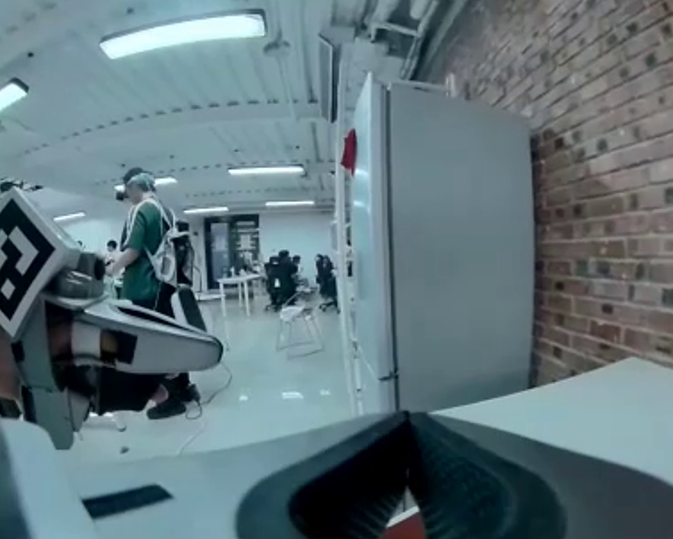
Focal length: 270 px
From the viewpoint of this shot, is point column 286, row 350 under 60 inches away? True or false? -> false
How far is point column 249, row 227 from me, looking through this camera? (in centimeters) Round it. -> 485 centimeters
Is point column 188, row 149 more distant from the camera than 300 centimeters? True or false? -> true
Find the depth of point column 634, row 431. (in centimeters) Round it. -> 20 centimeters
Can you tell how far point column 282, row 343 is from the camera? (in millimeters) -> 3429 millimeters
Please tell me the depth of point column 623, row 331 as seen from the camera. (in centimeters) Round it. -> 43 centimeters
